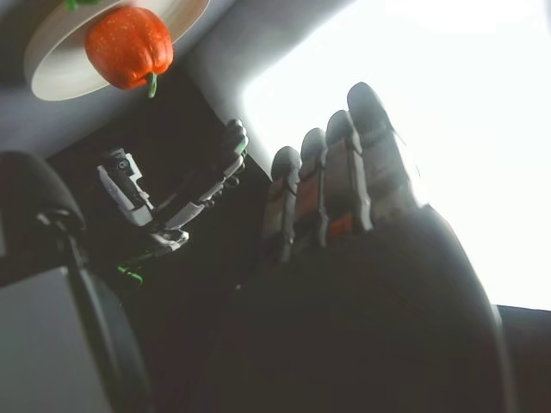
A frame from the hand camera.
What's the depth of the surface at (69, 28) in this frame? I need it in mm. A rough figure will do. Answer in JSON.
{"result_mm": 208}
